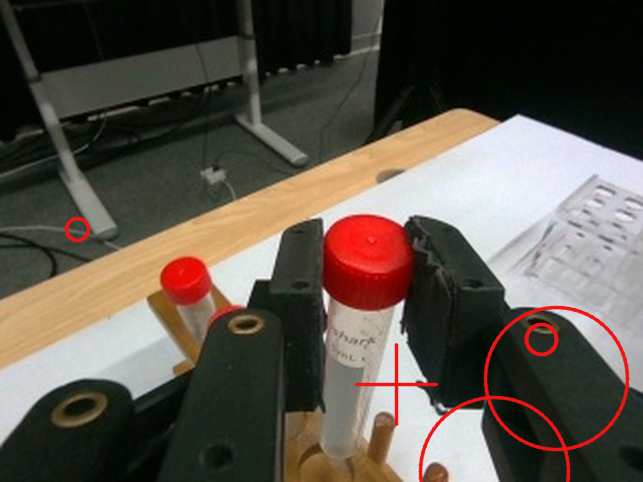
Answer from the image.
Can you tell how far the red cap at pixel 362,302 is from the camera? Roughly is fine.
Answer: 91 millimetres
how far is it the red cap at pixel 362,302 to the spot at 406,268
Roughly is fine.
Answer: 12 millimetres
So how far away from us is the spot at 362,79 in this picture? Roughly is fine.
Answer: 2384 millimetres
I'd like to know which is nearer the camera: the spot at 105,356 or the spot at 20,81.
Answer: The spot at 105,356
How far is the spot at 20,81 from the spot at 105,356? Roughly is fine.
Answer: 1903 millimetres
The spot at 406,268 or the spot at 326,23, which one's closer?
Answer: The spot at 406,268
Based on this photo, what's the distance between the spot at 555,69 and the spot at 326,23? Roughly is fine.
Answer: 1632 millimetres
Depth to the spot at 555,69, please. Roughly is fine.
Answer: 1087 millimetres
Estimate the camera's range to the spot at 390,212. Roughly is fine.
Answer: 455 millimetres
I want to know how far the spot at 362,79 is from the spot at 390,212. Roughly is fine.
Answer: 2116 millimetres
